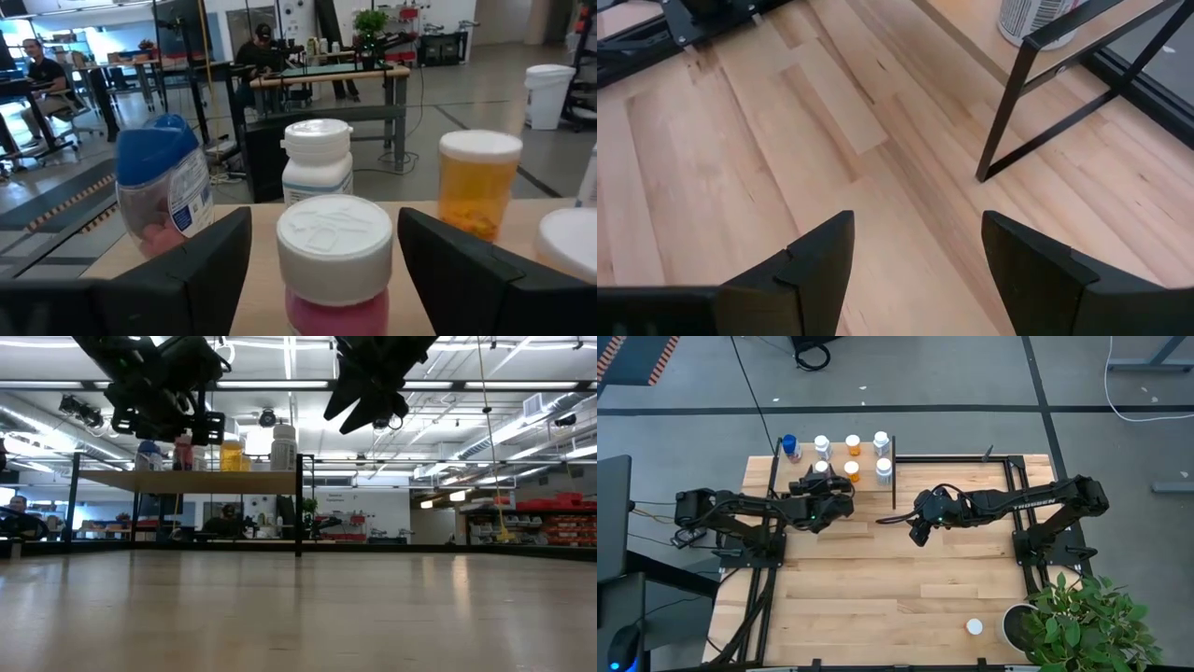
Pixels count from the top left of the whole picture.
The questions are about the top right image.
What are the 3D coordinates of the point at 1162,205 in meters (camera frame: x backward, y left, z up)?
(-0.293, -0.262, -0.035)

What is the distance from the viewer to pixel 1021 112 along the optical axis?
35.2cm

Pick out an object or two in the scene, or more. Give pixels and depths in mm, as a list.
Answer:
- bare table (737, 168): 353 mm

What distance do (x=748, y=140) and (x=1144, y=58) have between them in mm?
439

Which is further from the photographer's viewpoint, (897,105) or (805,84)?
(805,84)

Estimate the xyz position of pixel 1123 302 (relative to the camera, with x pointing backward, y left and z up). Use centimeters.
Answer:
(-5.0, -3.8, -2.2)

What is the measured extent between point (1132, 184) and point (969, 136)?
168 mm

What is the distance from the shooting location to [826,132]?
364 millimetres

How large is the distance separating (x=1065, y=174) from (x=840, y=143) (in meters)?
0.25

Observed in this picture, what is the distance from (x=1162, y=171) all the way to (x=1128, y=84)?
103 millimetres

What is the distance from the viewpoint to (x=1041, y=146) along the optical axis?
0.33 metres

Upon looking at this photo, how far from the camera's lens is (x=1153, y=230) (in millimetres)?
284

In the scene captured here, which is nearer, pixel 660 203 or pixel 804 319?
pixel 804 319

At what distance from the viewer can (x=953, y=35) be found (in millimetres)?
221

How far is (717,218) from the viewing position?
1.074 feet

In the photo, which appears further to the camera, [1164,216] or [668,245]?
[668,245]

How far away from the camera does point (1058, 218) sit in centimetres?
29.6

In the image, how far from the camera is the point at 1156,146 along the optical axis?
0.32m
